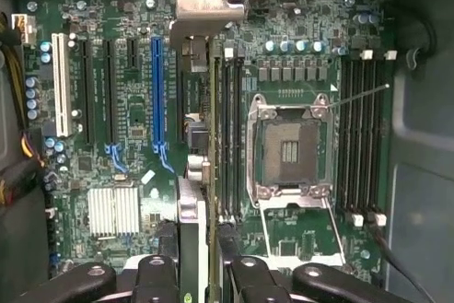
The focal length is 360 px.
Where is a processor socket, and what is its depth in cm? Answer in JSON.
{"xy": [288, 142], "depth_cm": 32.3}
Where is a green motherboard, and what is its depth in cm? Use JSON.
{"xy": [305, 37], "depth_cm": 31.3}
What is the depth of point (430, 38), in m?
0.27
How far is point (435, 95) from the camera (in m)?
0.27
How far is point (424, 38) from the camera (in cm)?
28.2
